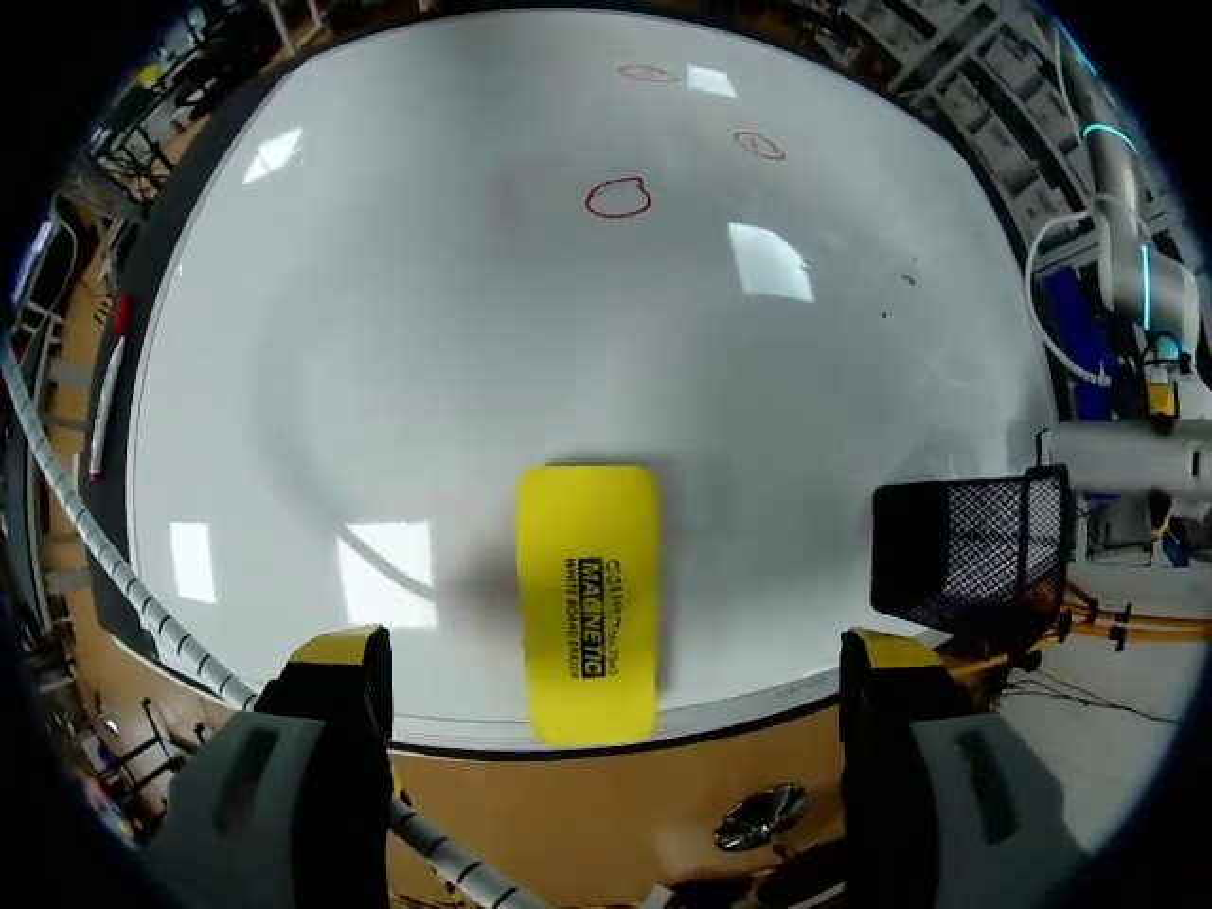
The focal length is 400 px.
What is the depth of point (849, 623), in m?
0.178
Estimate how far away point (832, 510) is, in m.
0.180
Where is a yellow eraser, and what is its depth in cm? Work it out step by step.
Position in the image: (588, 519)
Edges: (523, 606), (658, 606)
Size in the image = 658 - 523 = 135 px
True size ~ 4.7 cm
Depth = focal length * true size / size in the image = 400 * 4.7 / 135 = 13.9 cm
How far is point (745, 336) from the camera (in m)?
0.179
